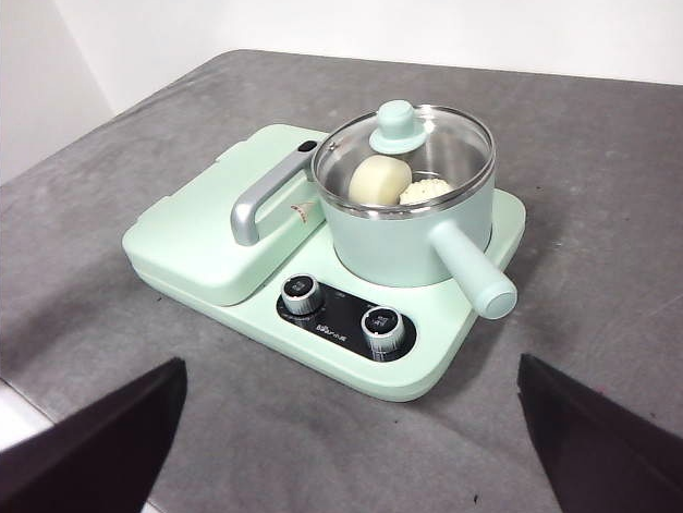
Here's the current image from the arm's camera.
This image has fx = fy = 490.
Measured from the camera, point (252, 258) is 44.9 centimeters away.
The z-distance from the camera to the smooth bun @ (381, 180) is 43.9 centimeters.
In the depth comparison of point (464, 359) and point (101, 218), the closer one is point (464, 359).
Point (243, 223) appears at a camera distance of 44.4 centimeters.
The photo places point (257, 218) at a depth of 45.8 centimeters.
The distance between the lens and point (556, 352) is 41.6 centimeters.
